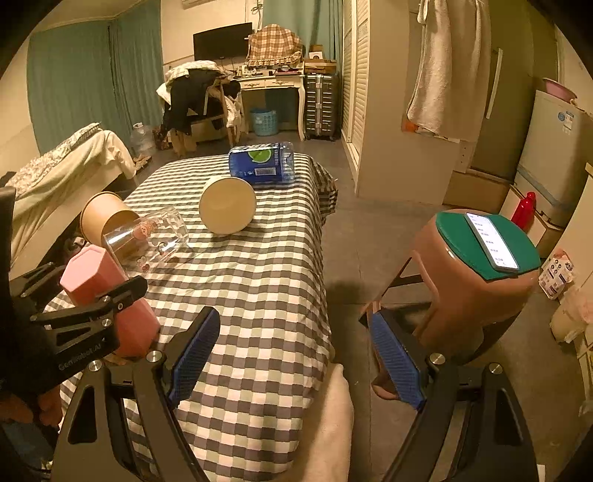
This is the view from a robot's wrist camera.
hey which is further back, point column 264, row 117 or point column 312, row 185 point column 264, row 117
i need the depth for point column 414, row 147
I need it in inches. 41.4
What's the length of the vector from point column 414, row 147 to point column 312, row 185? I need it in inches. 39.8
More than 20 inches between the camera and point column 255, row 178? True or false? False.
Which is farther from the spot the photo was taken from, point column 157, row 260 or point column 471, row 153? point column 471, row 153
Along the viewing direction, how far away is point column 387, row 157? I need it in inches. 44.3
